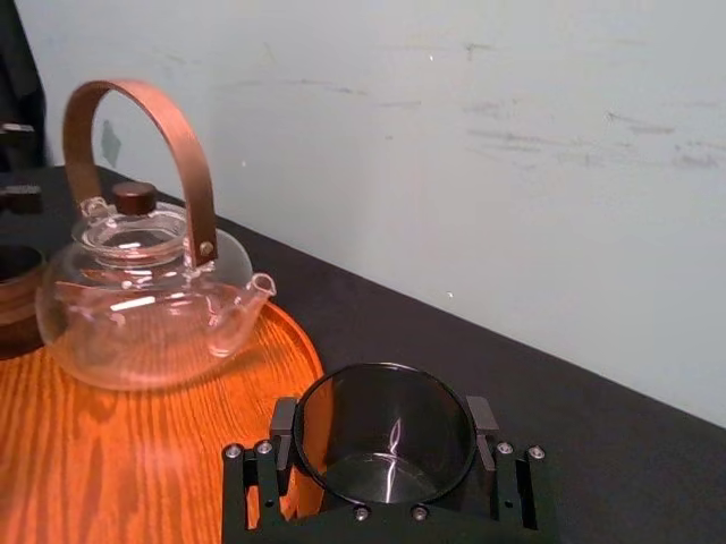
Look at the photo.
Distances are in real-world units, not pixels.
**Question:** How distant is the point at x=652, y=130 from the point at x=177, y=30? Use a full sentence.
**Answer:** Going straight from the point at x=177, y=30 to the point at x=652, y=130 covers 54 centimetres.

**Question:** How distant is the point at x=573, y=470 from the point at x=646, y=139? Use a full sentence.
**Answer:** Going straight from the point at x=646, y=139 to the point at x=573, y=470 covers 21 centimetres.

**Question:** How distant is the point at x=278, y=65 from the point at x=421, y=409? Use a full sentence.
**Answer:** Going straight from the point at x=421, y=409 to the point at x=278, y=65 covers 41 centimetres.

